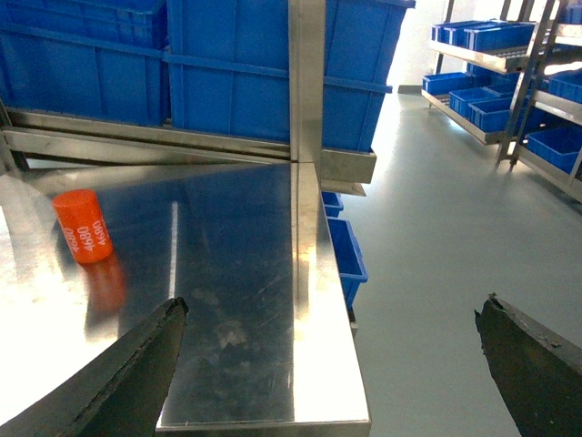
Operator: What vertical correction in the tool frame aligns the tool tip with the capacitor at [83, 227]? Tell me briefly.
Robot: Move 150 millimeters down.
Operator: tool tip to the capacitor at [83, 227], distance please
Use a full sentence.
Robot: The straight-line distance between the gripper tips and the capacitor at [83, 227] is 432 millimeters.
